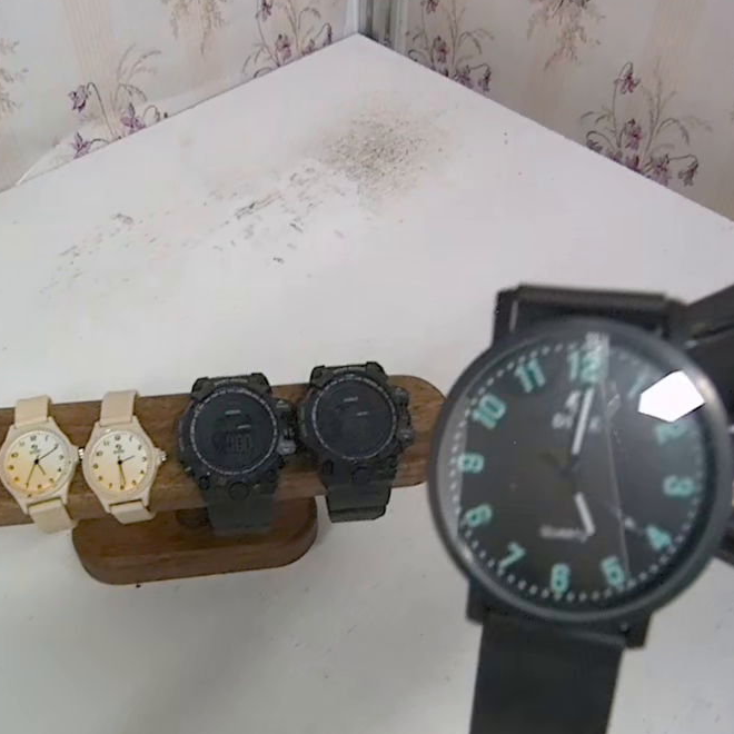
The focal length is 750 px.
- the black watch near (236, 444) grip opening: 4.9 centimeters
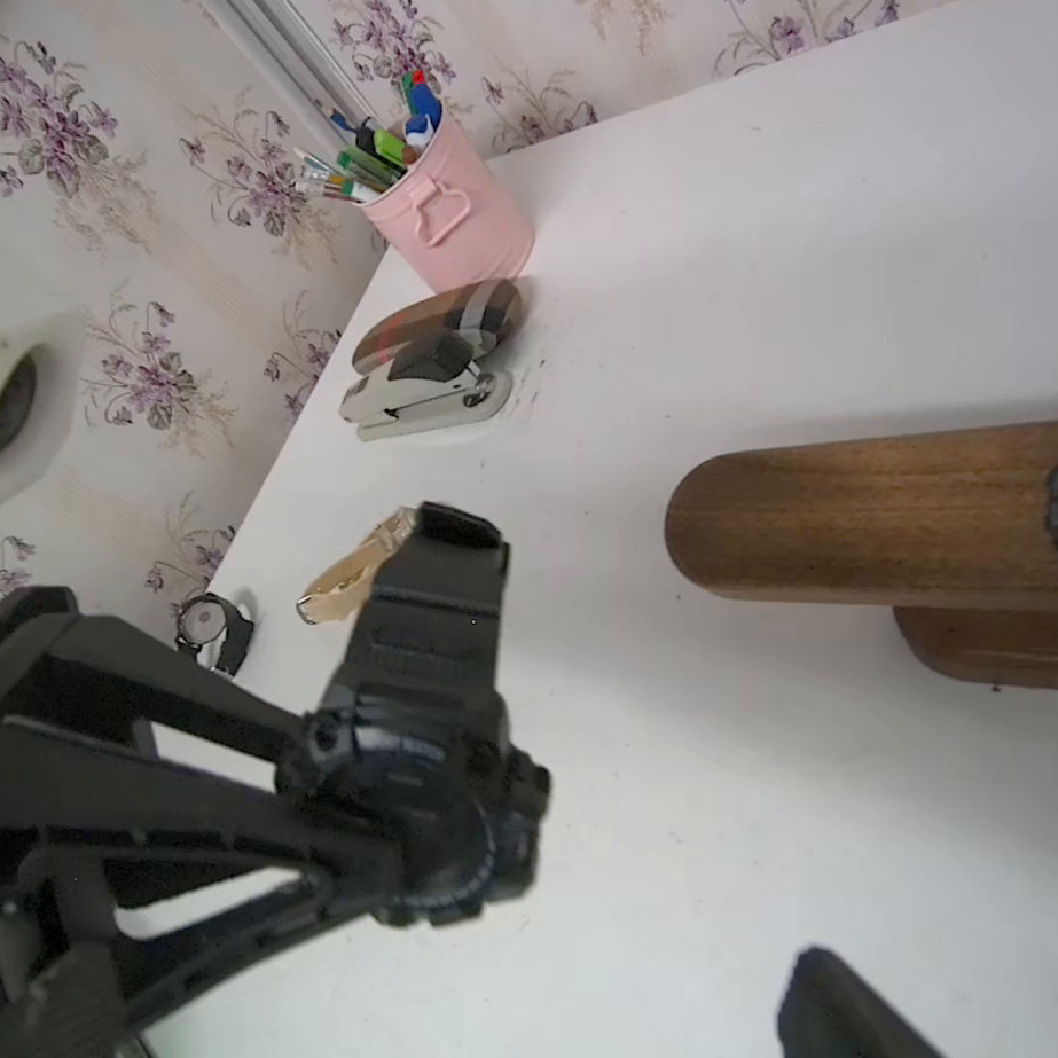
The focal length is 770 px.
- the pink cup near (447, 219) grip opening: 10.8 centimeters
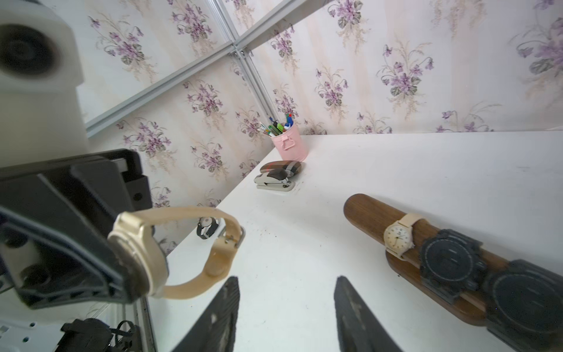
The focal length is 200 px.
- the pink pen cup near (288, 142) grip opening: 8.2 centimeters
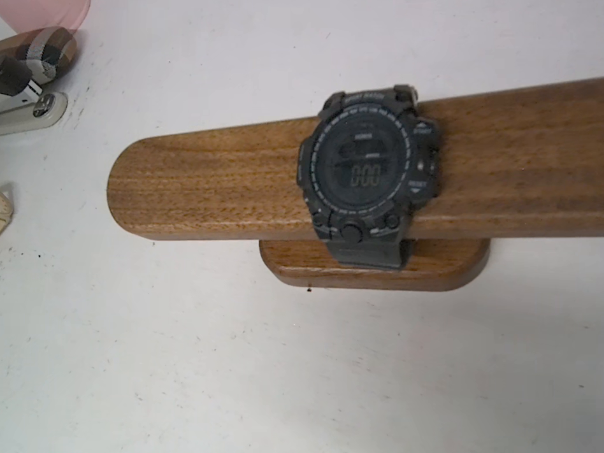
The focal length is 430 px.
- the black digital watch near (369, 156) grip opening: 5.2 centimeters
